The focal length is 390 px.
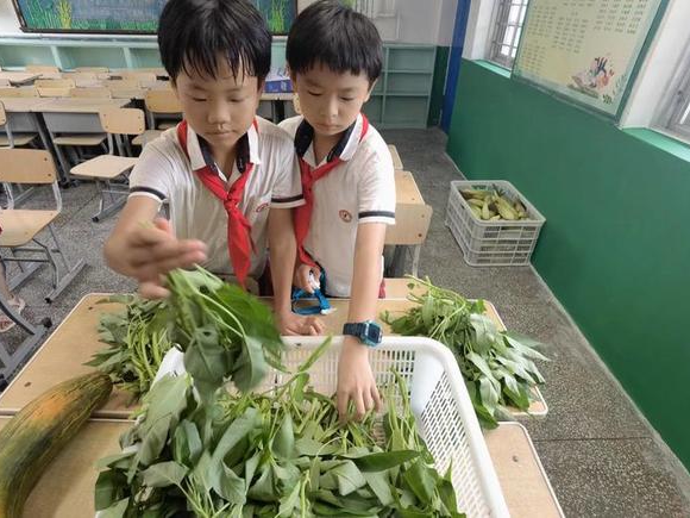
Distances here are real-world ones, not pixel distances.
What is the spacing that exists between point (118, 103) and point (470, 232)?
3.77m

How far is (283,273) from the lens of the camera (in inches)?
44.5

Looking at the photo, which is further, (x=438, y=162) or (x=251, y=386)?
(x=438, y=162)

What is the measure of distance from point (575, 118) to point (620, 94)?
417mm

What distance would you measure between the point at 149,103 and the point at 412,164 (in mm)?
3082

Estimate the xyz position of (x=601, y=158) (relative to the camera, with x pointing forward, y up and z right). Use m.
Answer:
(2.24, 0.57, 1.47)

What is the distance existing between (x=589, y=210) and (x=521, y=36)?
1.64 m

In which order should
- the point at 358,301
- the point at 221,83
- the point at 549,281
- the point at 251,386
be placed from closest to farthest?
the point at 251,386, the point at 221,83, the point at 358,301, the point at 549,281

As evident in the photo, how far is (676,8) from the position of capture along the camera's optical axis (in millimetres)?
1752

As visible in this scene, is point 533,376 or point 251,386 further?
point 533,376

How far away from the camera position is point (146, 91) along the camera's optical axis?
4.31 m

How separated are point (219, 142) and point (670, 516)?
6.93 ft

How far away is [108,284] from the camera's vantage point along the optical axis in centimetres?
270

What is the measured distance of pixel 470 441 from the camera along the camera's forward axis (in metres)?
0.71

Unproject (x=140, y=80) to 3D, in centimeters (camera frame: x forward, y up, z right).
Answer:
(519, 242, -278)

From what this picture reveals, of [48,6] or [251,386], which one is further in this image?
[48,6]

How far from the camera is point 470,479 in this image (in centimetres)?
69

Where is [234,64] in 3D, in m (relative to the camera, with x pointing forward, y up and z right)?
(0.77, 0.39, -0.22)

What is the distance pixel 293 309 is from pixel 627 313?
177 centimetres

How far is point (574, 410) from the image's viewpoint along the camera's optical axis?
191 cm

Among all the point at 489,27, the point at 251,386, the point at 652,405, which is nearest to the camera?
the point at 251,386

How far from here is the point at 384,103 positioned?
6.06 metres

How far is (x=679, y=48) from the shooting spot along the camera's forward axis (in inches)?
72.7
